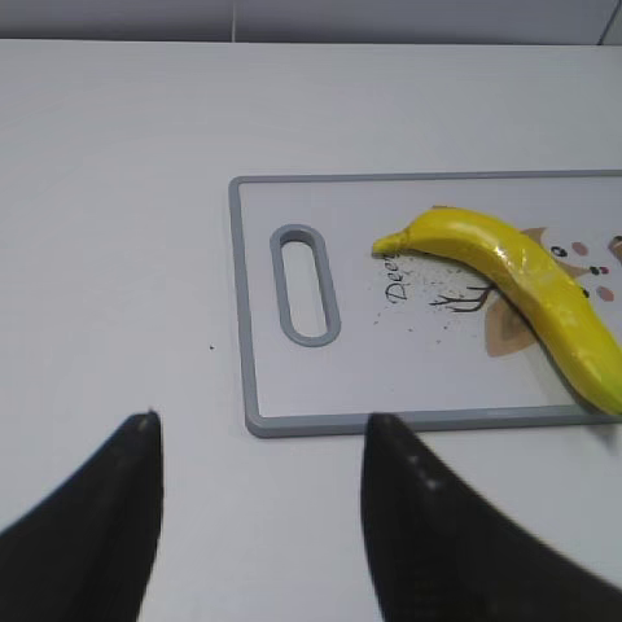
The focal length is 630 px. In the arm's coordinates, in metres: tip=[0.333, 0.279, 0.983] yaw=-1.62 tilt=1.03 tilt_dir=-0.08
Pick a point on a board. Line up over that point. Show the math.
Board: at (354, 415)
Where the gripper would land: below the picture
Gap right in the picture ≈ 0.070 m
Gap up in the picture ≈ 0.129 m
Picture right, in the arm's axes = (cos(yaw), sin(yaw)) = (cos(-1.62), sin(-1.62)) = (-0.049, -0.999)
Picture up, in the arm's axes = (-sin(yaw), cos(yaw)) = (0.999, -0.049)
Move = gap right × picture right + gap up × picture up = 0.070 × (-0.049, -0.999) + 0.129 × (0.999, -0.049) = (0.125, -0.076) m
New position = tip + move = (0.333, 0.279) + (0.125, -0.076) = (0.458, 0.203) m
Distance to move = √(0.125² + (-0.076)²) = 0.146 m
Lined up before the move (within 0.02 m)? 0.146 ≥ 0.02, so no
